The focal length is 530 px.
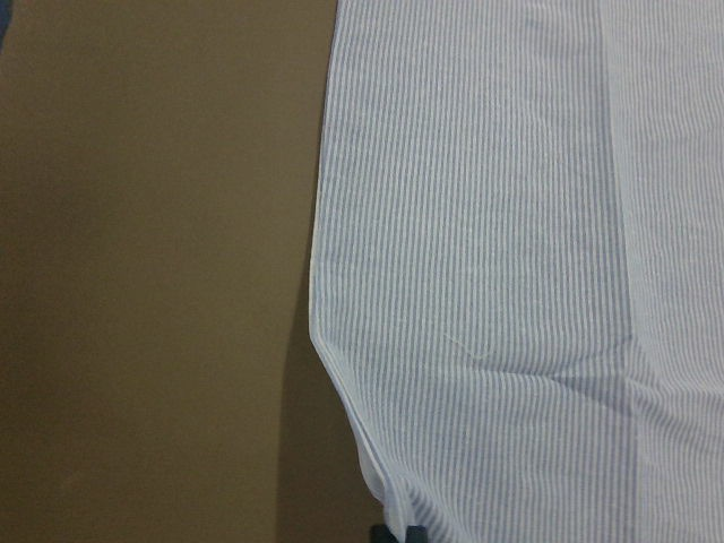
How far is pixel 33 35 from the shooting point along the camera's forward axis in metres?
0.214

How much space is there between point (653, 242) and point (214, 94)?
0.665 ft

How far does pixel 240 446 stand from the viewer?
0.611ft

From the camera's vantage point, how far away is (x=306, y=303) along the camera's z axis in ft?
0.669

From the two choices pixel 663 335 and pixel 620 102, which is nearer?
pixel 663 335

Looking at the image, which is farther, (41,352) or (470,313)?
(470,313)

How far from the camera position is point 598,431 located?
207mm

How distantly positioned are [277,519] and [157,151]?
147 mm

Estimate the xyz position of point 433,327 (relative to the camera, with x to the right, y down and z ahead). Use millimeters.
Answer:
(28, 21, 208)

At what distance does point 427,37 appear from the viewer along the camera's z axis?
246mm

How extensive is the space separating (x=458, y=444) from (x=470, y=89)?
15.6cm

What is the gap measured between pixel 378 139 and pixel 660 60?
157 mm

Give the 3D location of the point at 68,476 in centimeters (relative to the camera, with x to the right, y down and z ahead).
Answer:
(-9.8, 6.7, 17.4)

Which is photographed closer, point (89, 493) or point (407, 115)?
point (89, 493)

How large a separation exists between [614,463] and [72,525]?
196 millimetres

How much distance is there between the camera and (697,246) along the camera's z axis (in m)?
0.240

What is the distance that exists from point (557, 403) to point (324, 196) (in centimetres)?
12.5

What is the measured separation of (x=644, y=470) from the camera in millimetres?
206

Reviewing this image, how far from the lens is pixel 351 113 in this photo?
228 millimetres

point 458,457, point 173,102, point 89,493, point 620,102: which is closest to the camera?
point 89,493

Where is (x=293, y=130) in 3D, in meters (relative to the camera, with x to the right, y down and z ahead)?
(-0.029, -0.061, 0.223)

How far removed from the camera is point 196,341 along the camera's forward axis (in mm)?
193

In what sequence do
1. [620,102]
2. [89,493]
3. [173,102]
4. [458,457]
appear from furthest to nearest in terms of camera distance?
[620,102] > [173,102] > [458,457] > [89,493]
